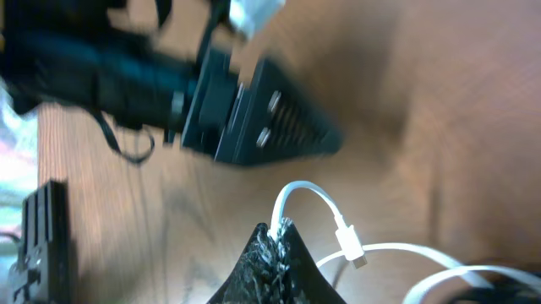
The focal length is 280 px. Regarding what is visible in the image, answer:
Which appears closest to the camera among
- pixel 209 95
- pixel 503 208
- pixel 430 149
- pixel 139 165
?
pixel 209 95

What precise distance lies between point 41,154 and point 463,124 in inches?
23.70

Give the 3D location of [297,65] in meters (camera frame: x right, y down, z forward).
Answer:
(0.033, -0.097, 0.313)

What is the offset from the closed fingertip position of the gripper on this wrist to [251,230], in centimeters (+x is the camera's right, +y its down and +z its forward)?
(-1.6, 4.2, 17.0)

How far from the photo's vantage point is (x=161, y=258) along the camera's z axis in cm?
29.4

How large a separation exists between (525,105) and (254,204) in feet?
0.780

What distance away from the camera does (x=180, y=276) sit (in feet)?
0.912

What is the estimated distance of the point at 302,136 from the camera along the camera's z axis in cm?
16.1

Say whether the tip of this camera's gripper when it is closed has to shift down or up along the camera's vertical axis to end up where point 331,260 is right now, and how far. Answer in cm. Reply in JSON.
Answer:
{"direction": "down", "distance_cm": 5.6}

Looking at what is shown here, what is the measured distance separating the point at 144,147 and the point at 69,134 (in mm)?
189

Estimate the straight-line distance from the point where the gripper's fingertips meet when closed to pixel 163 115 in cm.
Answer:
10.7

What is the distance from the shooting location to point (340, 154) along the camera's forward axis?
0.255 meters

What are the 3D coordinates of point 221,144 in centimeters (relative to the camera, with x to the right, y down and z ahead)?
(-2.4, -0.3, 14.3)

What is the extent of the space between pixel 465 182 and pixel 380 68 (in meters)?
0.128

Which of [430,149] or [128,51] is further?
[430,149]

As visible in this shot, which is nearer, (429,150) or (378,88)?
(429,150)

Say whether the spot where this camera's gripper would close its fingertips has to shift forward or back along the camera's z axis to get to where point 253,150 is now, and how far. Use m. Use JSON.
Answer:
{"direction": "forward", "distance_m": 0.052}

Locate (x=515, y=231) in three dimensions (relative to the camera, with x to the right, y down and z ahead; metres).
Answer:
(0.168, 0.055, 0.185)

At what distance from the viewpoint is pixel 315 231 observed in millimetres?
239

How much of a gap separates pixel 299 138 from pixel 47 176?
1.533 feet

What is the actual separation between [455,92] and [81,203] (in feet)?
1.519

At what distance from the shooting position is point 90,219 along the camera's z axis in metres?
0.362

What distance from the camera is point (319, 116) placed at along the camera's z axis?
163 millimetres

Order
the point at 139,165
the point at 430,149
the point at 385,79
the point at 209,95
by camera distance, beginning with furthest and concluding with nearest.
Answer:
the point at 139,165, the point at 385,79, the point at 430,149, the point at 209,95

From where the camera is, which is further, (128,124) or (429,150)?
(429,150)

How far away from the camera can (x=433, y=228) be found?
0.205 meters

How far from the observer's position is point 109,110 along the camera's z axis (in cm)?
15.9
